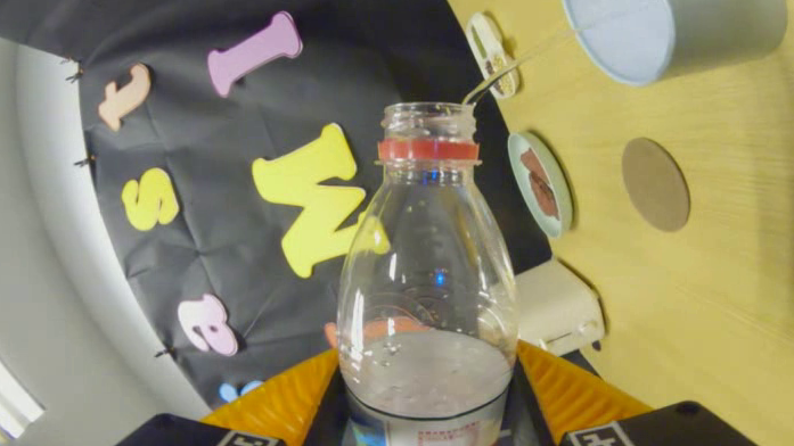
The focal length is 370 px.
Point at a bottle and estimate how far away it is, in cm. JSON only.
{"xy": [428, 302], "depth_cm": 9.6}
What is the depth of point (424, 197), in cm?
10.1
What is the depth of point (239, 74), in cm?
83.5
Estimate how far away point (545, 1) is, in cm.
35.9
